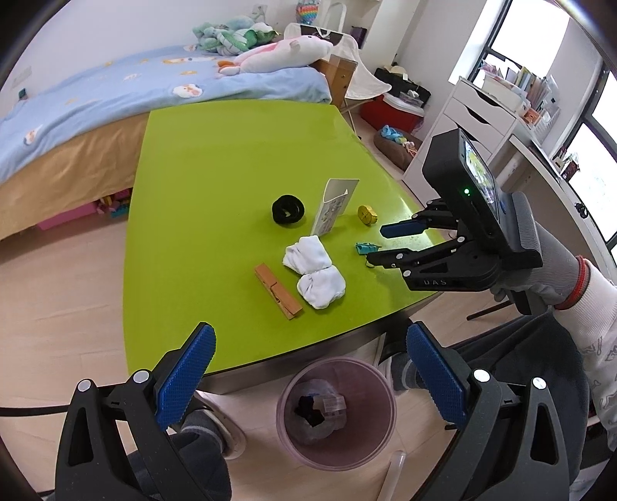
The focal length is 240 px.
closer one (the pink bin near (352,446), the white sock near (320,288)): white sock
